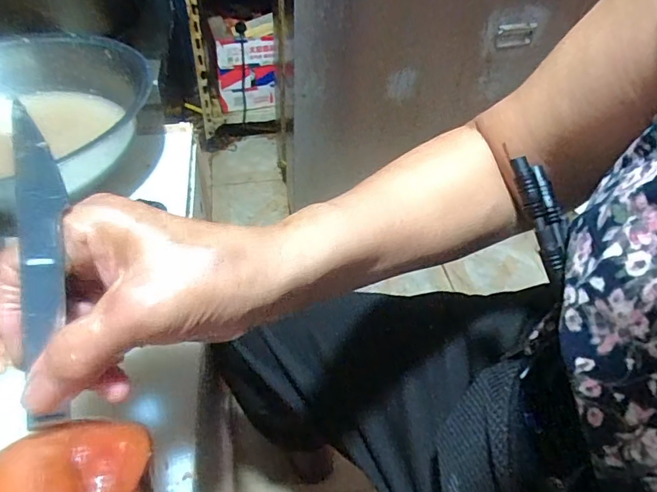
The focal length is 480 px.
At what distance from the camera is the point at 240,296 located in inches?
8.05

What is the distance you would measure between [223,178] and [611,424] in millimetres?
1409

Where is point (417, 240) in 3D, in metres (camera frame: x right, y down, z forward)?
(0.052, -0.005, 0.290)

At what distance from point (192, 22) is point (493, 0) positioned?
823 millimetres

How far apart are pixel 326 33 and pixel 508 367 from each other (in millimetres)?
792

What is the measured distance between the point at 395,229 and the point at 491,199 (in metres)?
0.081

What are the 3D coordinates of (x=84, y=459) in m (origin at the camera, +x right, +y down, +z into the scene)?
(-0.100, 0.086, 0.195)

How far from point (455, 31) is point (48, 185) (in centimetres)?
96.6

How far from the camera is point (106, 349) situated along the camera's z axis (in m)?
0.185

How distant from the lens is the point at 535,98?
11.18 inches

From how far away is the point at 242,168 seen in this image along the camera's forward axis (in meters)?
1.554

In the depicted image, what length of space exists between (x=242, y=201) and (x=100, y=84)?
899mm

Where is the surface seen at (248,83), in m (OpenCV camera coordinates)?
(-0.262, -0.530, 1.498)

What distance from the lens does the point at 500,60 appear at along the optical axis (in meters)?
1.042

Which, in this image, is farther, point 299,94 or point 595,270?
point 299,94

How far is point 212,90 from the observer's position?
1467 mm

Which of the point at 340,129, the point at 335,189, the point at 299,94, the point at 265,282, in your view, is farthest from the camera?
the point at 335,189

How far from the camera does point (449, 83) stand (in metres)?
1.050

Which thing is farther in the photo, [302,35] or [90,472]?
[302,35]

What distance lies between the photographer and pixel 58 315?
0.200 m

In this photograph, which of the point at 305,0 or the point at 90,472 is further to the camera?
the point at 305,0

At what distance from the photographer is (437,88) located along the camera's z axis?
1.057 metres

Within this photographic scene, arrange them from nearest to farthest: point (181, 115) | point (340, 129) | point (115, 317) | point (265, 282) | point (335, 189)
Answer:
point (115, 317) < point (265, 282) < point (340, 129) < point (335, 189) < point (181, 115)
